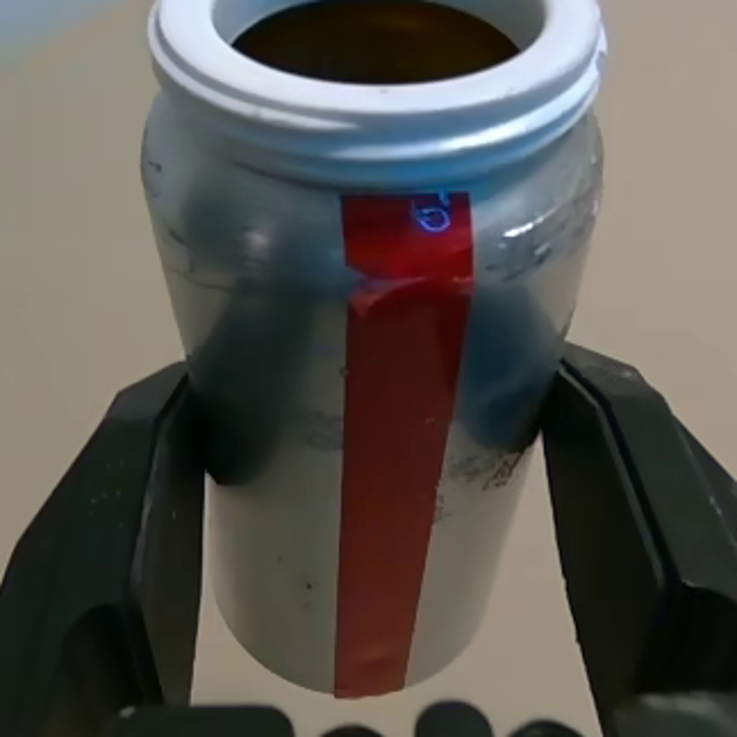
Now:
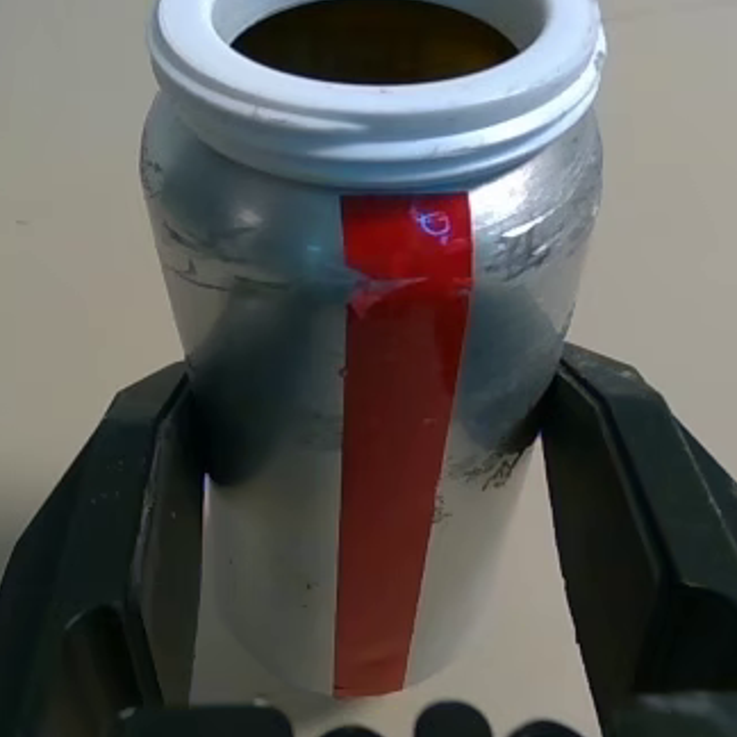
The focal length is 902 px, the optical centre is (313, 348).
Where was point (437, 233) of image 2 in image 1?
moved
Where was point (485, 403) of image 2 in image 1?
on the gripper
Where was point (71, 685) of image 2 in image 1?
on the gripper
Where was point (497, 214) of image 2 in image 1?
moved
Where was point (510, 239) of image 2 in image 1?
moved
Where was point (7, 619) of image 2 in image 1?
on the gripper
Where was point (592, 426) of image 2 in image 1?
on the gripper
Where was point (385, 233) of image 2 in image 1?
moved
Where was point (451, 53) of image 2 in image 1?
on the gripper
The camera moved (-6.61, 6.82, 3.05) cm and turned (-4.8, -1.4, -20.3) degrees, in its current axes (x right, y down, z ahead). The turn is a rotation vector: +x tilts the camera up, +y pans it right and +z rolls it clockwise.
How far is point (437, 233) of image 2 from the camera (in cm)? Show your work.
Match in image 1: it moved, so can't triangulate
Depth by eye ≈ 8.1 cm
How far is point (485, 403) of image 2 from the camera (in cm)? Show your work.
Match in image 1: it moves with the camera, so can't triangulate
Depth by eye ≈ 9.7 cm
